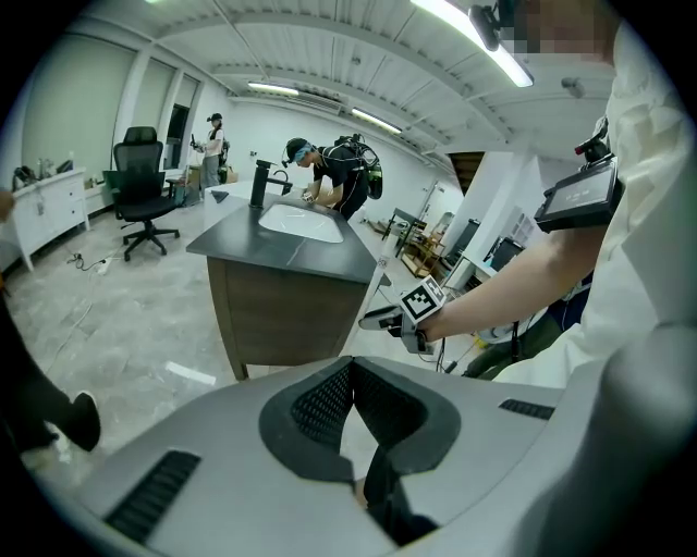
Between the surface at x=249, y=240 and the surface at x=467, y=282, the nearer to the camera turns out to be the surface at x=249, y=240.
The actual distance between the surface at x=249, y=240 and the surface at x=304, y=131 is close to 4.96 m.
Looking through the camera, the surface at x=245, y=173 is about 3.68 m away.
